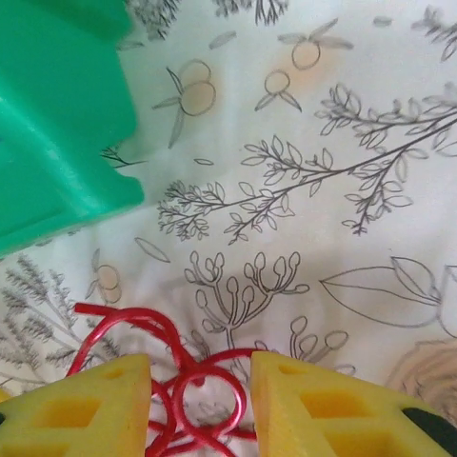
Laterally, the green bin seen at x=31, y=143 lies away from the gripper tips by 3.2 centimeters left.
